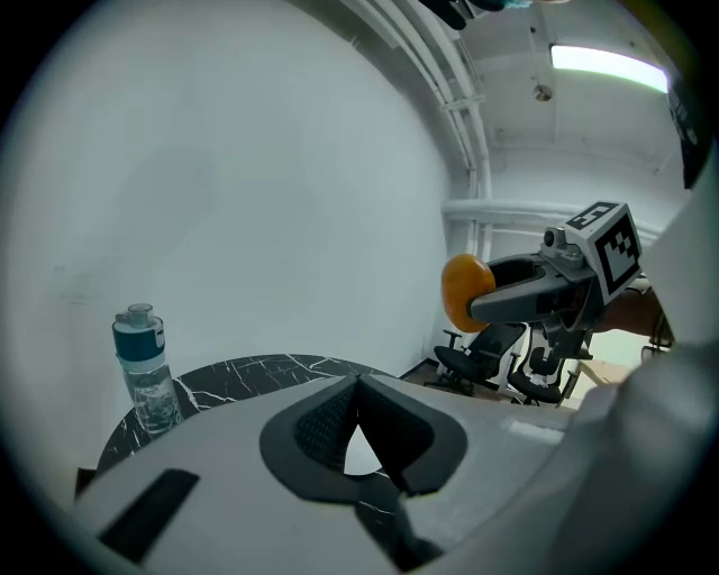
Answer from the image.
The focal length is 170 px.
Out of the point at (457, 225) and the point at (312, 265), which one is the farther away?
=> The point at (457, 225)
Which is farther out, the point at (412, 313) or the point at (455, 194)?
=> The point at (455, 194)
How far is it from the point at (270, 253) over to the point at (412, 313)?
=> 136 centimeters
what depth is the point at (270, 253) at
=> 59 centimeters
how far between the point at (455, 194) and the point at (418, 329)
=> 180 centimeters
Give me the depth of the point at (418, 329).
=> 177 centimeters
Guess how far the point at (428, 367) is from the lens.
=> 218 centimeters
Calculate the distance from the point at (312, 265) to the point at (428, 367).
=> 224 centimeters
